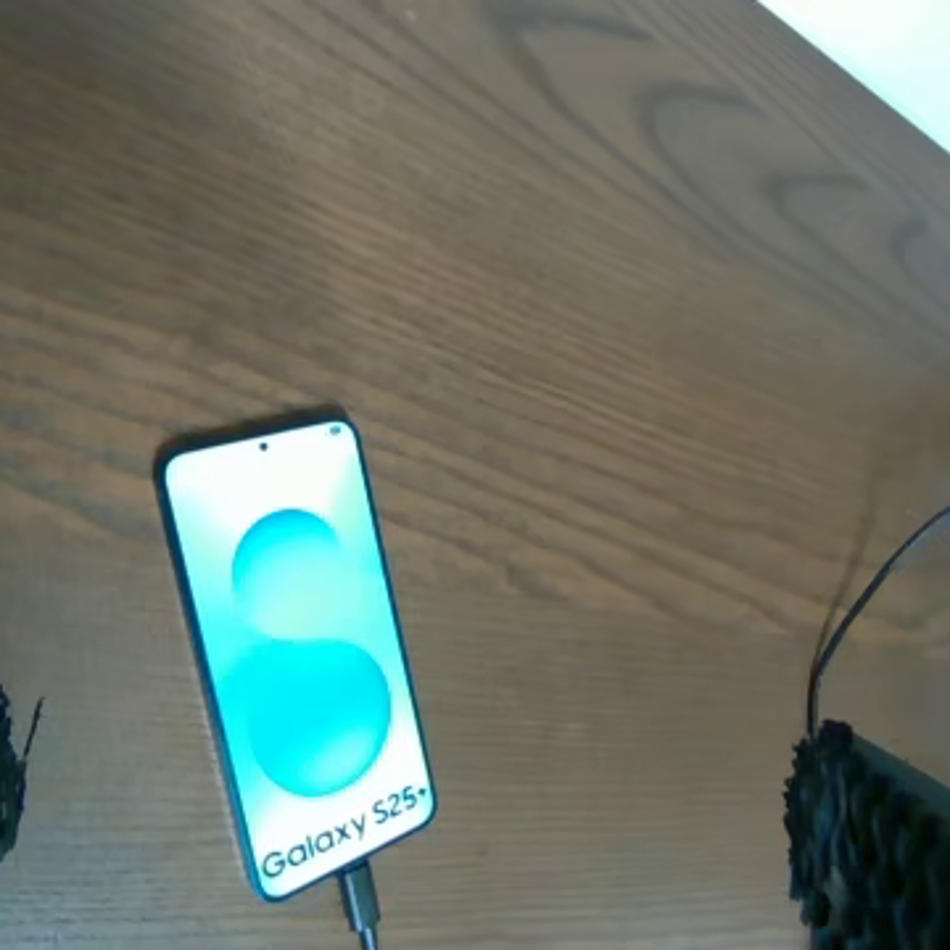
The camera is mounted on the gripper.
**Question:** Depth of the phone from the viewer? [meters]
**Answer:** 0.293 metres

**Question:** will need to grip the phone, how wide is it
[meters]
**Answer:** 0.074 metres

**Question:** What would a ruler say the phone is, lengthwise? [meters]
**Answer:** 0.158 metres

